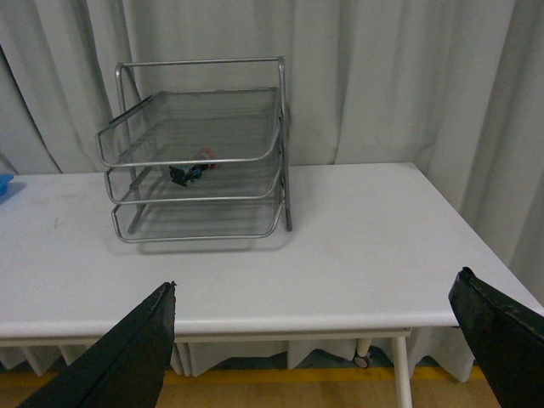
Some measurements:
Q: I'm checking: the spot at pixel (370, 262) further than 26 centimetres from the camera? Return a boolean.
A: true
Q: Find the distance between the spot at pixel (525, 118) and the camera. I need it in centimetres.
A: ~67.7 centimetres
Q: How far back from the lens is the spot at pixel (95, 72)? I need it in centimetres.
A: ~67.1 centimetres
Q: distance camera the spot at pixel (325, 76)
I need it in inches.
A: ~26.4 inches
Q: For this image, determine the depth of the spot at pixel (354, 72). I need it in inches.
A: ~26.0 inches
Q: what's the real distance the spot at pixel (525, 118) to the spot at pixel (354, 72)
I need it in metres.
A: ~0.362 metres
